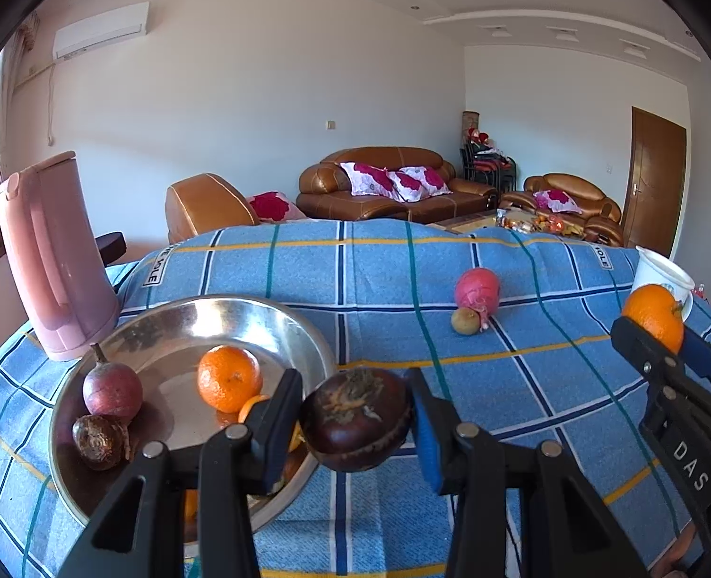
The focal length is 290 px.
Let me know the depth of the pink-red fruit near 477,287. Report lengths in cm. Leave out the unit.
26.0
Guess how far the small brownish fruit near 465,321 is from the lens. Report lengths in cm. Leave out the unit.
25.2
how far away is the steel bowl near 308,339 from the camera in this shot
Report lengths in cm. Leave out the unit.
20.7
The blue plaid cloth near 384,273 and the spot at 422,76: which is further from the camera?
spot at 422,76
